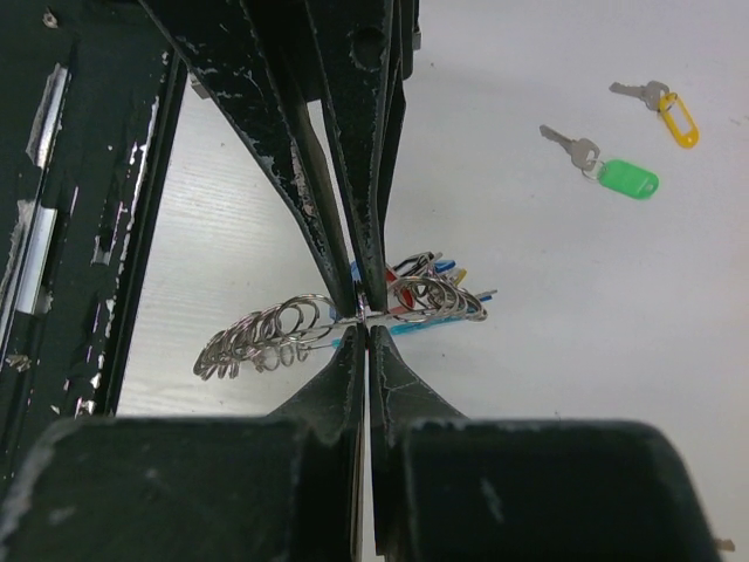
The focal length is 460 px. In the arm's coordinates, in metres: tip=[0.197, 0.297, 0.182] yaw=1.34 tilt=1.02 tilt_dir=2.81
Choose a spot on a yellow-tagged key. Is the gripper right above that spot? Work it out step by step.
Yellow-tagged key: at (672, 108)
Where the gripper would land: (330, 336)
Gap right in the picture ≈ 0.279 m
Gap up in the picture ≈ 0.187 m
Picture right, in the arm's axes = (cos(yaw), sin(yaw)) = (cos(1.34), sin(1.34)) = (0.229, 0.973)
Picture up, in the arm's axes = (-sin(yaw), cos(yaw)) = (-0.973, 0.229)
Move = gap right × picture right + gap up × picture up = 0.279 × (0.229, 0.973) + 0.187 × (-0.973, 0.229) = (-0.118, 0.314) m
Target = tip + move = (0.197, 0.297) + (-0.118, 0.314) = (0.079, 0.611) m
Distance to move = √((-0.118)² + 0.314²) = 0.335 m
Lined up (within 0.02 m)? 0.335 ≥ 0.02, so no
